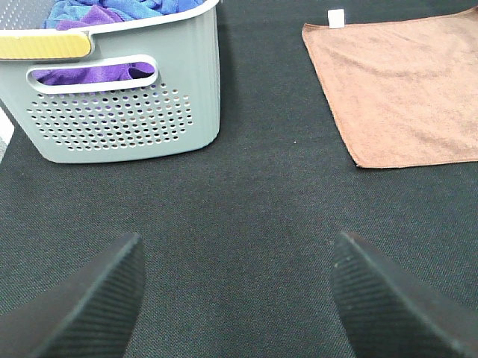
Can you tell me how I should move the hand, sideways, vertically and forward or back, to get to the yellow strip, in centimeters?
Answer:
left: 16.3 centimeters, then up: 5.3 centimeters, then forward: 23.7 centimeters
